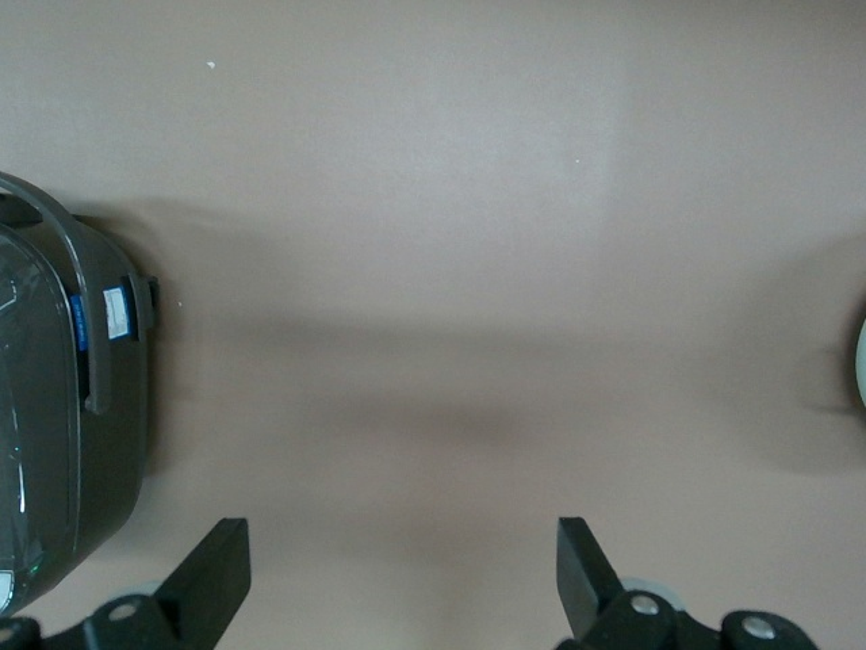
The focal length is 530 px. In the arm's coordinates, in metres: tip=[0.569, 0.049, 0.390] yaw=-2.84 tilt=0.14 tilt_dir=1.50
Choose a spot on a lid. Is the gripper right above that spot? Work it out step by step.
Lid: pixel (37, 344)
Spot straight below the gripper: (446, 309)
Gap right in the picture ≈ -0.318 m
Gap up in the picture ≈ 0.002 m
Picture right, in the arm's axes = (cos(yaw), sin(yaw)) = (cos(-2.84), sin(-2.84)) = (-0.955, -0.297)
Picture up, in the arm's axes = (-sin(yaw), cos(yaw)) = (0.297, -0.955)
Move = gap right × picture right + gap up × picture up = -0.318 × (-0.955, -0.297) + 0.002 × (0.297, -0.955) = (0.304, 0.093) m
Goal = tip + move = (0.569, 0.049) + (0.304, 0.093) = (0.873, 0.142) m
Length of the move = √(0.304² + 0.093²) = 0.318 m
Lined up (within 0.02 m)? 0.318 ≥ 0.02, so no
